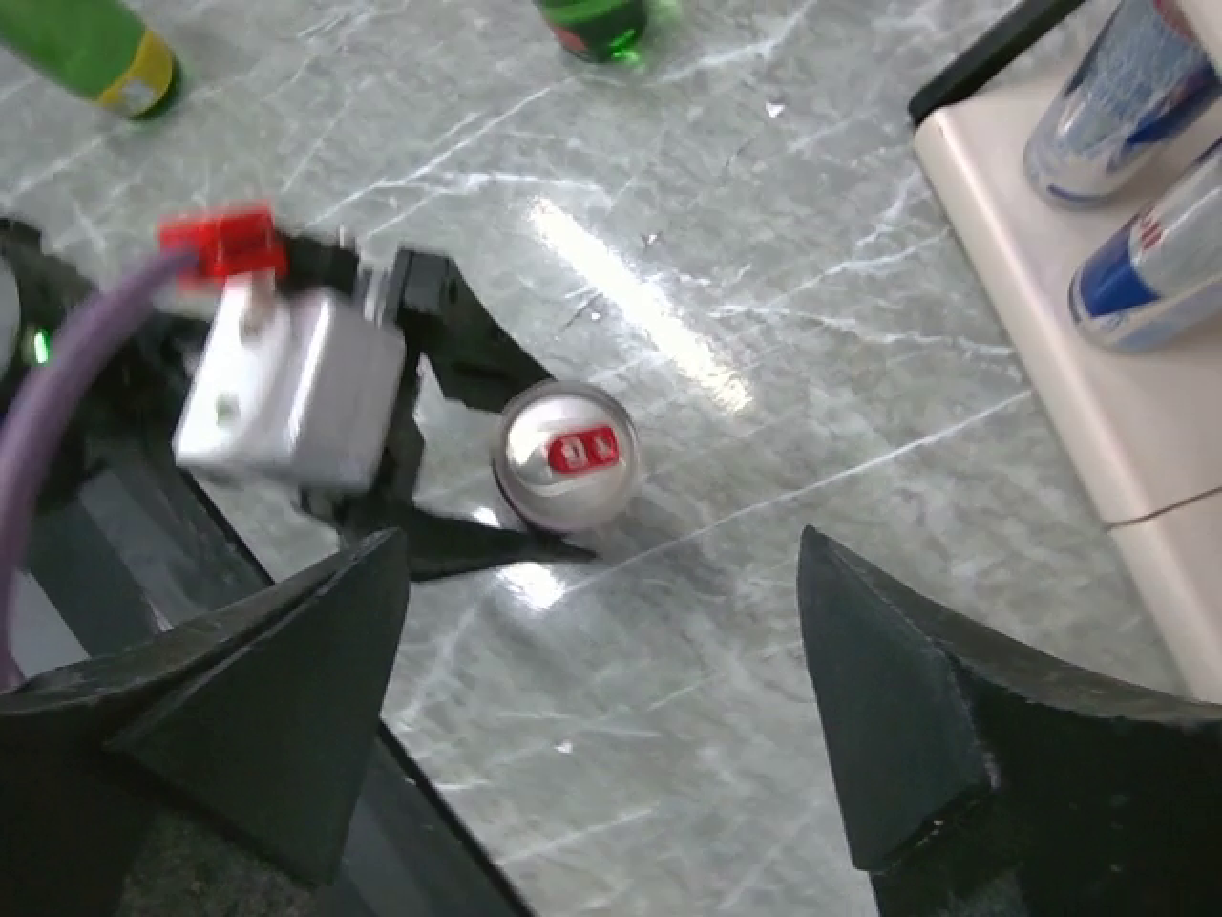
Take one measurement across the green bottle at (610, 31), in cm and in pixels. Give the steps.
Physical size ~ 5.3 cm
Endpoints: (554, 31), (642, 31)
Size in pixels = 642 - 554 = 88 px
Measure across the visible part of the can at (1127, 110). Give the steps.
Physical size ~ 4.8 cm
Endpoints: (1073, 73), (1169, 140)
Size in pixels = sqrt((1169 - 1073)**2 + (140 - 73)**2) = 117 px
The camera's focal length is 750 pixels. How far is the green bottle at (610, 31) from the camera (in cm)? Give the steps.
Distance from the camera = focal length * physical size / size in pixels = 750 * 5.3 / 88 = 45.2 cm
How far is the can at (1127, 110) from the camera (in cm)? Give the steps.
Distance from the camera = focal length * physical size / size in pixels = 750 * 4.8 / 117 = 30.8 cm
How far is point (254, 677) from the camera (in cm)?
9.0
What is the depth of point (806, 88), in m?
0.435
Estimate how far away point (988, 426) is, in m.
0.392
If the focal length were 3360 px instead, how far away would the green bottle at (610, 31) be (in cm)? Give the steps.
Distance from the camera = focal length * physical size / size in pixels = 3360 * 5.3 / 88 = 202.4 cm
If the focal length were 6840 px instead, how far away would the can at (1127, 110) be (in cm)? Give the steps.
Distance from the camera = focal length * physical size / size in pixels = 6840 * 4.8 / 117 = 280.6 cm
